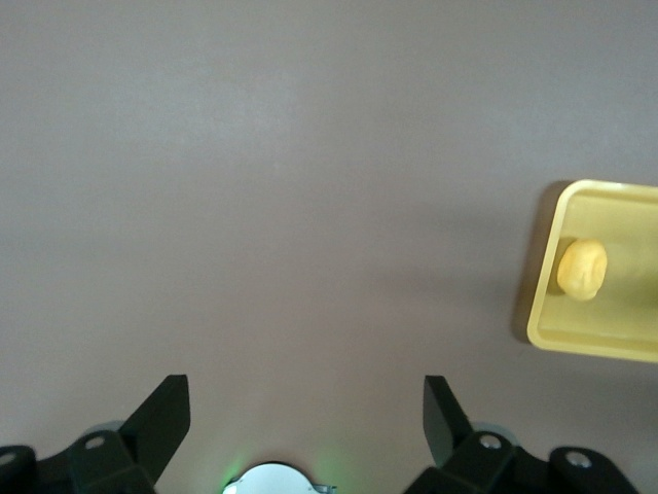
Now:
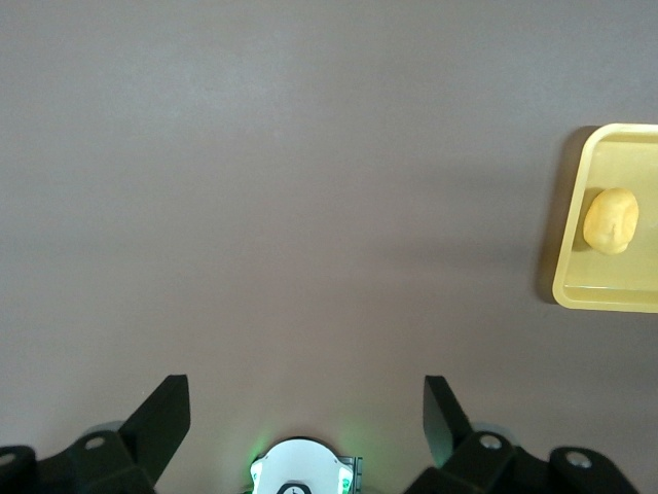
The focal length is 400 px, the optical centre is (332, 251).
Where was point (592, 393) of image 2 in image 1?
[562, 433]
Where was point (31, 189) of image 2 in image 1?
[35, 199]
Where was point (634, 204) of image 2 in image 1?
[603, 255]
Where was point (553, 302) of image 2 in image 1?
[527, 342]
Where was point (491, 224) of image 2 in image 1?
[473, 264]
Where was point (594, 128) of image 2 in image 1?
[569, 182]
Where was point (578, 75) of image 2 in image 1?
[555, 135]
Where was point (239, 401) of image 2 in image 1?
[218, 422]
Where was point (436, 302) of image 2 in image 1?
[417, 334]
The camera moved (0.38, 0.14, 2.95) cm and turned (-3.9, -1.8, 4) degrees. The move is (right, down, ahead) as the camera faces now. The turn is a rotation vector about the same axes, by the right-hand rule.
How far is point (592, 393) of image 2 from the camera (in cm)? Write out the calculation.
Same point in image 1: (562, 433)
Lens distortion: small
With the camera's turn undone = (562, 433) rotated by (3.9, 1.8, -4) degrees = (584, 388)
Parallax in x = 584 − 592 = -8 px, too small to triangulate
Depth ≈ 64.2 cm
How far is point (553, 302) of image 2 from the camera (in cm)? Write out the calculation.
Same point in image 1: (527, 342)
Lens distortion: small
With the camera's turn undone = (527, 342) rotated by (3.9, 1.8, -4) degrees = (545, 301)
Parallax in x = 545 − 553 = -8 px, too small to triangulate
Depth ≈ 60.2 cm
